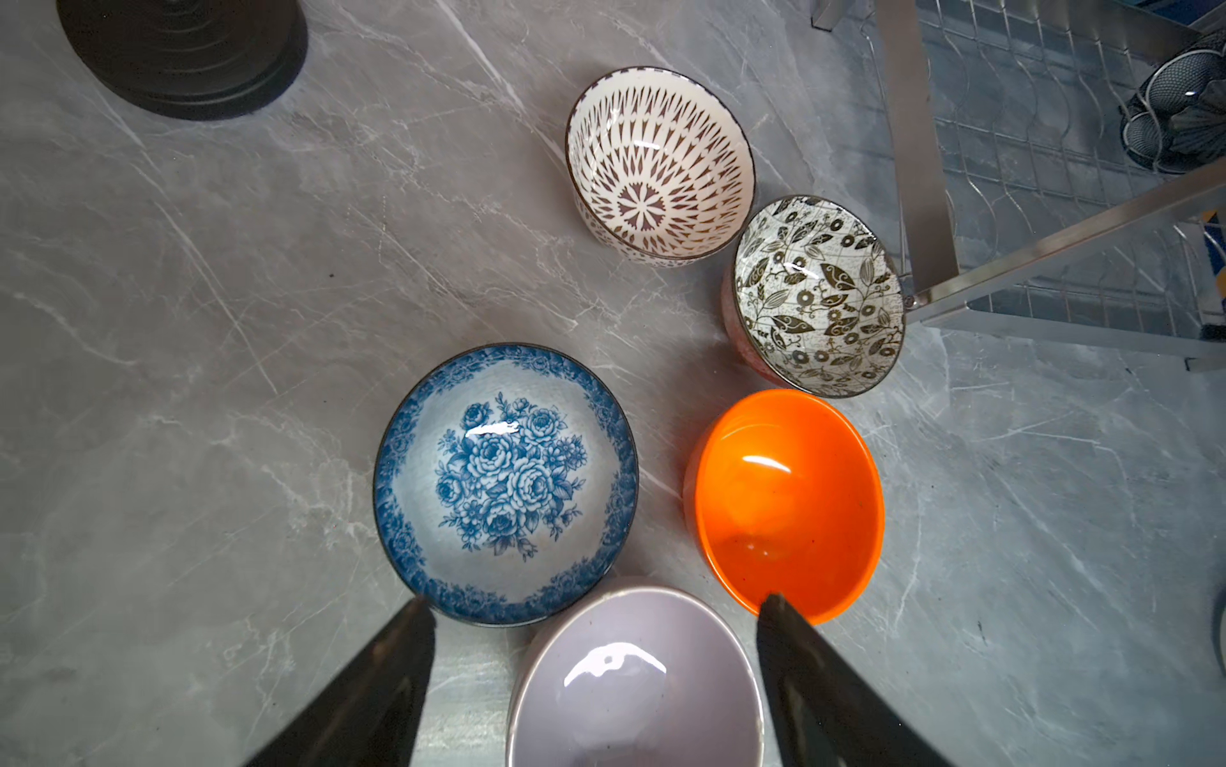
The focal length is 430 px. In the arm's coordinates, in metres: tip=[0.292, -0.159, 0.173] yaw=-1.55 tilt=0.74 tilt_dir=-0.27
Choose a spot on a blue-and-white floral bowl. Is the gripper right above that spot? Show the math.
Blue-and-white floral bowl: at (508, 459)
Going straight down, the gripper lands at: (532, 540)
Error right in the picture: about -0.014 m
Error up in the picture: about 0.040 m
Picture right, in the arm's axes = (cos(yaw), sin(yaw)) = (cos(-1.55), sin(-1.55)) = (0.021, -1.000)
Picture up, in the arm's axes = (-sin(yaw), cos(yaw)) = (1.000, 0.021)
Move = error right * picture right + error up * picture up = -0.014 * (0.021, -1.000) + 0.040 * (1.000, 0.021) = (0.040, 0.015) m
New position = tip + move = (0.292, -0.159) + (0.040, 0.015) = (0.332, -0.144) m
Distance to move = sqrt(0.040^2 + 0.015^2) = 0.043 m
Lined up (within 0.02 m)? 0.043 >= 0.02, so no
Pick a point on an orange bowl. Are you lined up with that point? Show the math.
Orange bowl: at (785, 504)
Going straight down, the gripper lands at: (532, 540)
Error right in the picture: about 0.150 m
Error up in the picture: about 0.016 m
Picture right, in the arm's axes = (cos(yaw), sin(yaw)) = (cos(-1.55), sin(-1.55)) = (0.021, -1.000)
Picture up, in the arm's axes = (-sin(yaw), cos(yaw)) = (1.000, 0.021)
Move = error right * picture right + error up * picture up = 0.150 * (0.021, -1.000) + 0.016 * (1.000, 0.021) = (0.019, -0.150) m
New position = tip + move = (0.292, -0.159) + (0.019, -0.150) = (0.311, -0.309) m
Distance to move = sqrt(0.019^2 + (-0.150)^2) = 0.151 m
Lined up (within 0.02 m)? 0.151 >= 0.02, so no
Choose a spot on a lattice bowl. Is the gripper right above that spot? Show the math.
Lattice bowl: at (658, 145)
Going straight down, the gripper lands at: (532, 540)
Error right in the picture: about 0.072 m
Error up in the picture: about 0.231 m
Picture right, in the arm's axes = (cos(yaw), sin(yaw)) = (cos(-1.55), sin(-1.55)) = (0.021, -1.000)
Picture up, in the arm's axes = (-sin(yaw), cos(yaw)) = (1.000, 0.021)
Move = error right * picture right + error up * picture up = 0.072 * (0.021, -1.000) + 0.231 * (1.000, 0.021) = (0.233, -0.067) m
New position = tip + move = (0.292, -0.159) + (0.233, -0.067) = (0.525, -0.226) m
Distance to move = sqrt(0.233^2 + (-0.067)^2) = 0.242 m
Lined up (within 0.02 m)? 0.242 >= 0.02, so no
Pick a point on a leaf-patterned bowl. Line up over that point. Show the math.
Leaf-patterned bowl: at (811, 302)
Going straight down, the gripper lands at: (532, 540)
Error right in the picture: about 0.187 m
Error up in the picture: about 0.143 m
Picture right, in the arm's axes = (cos(yaw), sin(yaw)) = (cos(-1.55), sin(-1.55)) = (0.021, -1.000)
Picture up, in the arm's axes = (-sin(yaw), cos(yaw)) = (1.000, 0.021)
Move = error right * picture right + error up * picture up = 0.187 * (0.021, -1.000) + 0.143 * (1.000, 0.021) = (0.147, -0.184) m
New position = tip + move = (0.292, -0.159) + (0.147, -0.184) = (0.439, -0.343) m
Distance to move = sqrt(0.147^2 + (-0.184)^2) = 0.236 m
Lined up to begin with (within 0.02 m)? 0.236 >= 0.02, so no
